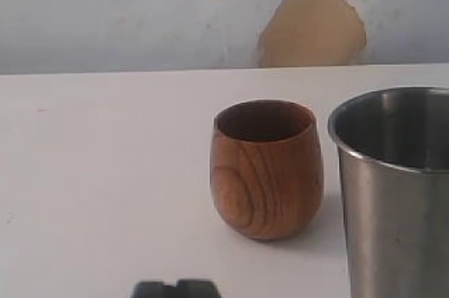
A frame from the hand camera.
### dist the wooden cup at (266, 170) to the steel cup at (425, 224)?
[1] 22.6 centimetres [2] 12.9 centimetres
2

### what is distance of the wooden cup at (266, 170) to the camera
[1] 83.8 centimetres [2] 42.1 centimetres [3] 21.1 centimetres [4] 10.6 centimetres
2

### Looking at the wooden cup at (266, 170), how wide is it?
[1] 7.1 centimetres [2] 3.5 centimetres
1

